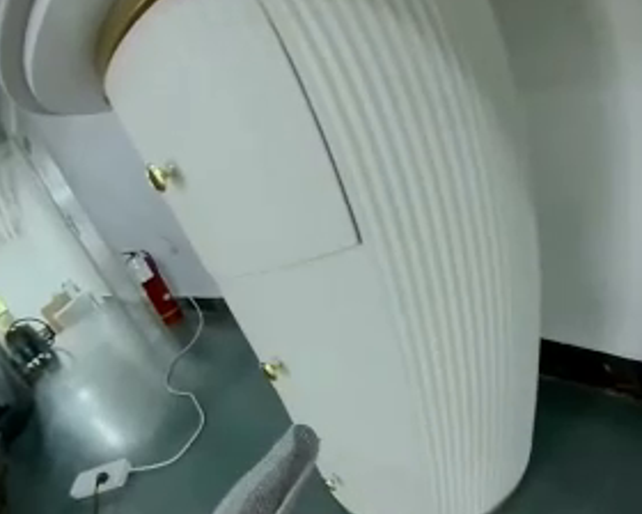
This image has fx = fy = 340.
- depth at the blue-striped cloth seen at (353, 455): Can't see any blue-striped cloth
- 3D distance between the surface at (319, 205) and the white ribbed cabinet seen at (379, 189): 4.2 centimetres
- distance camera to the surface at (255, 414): 85.1 centimetres
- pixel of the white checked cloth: No white checked cloth in view
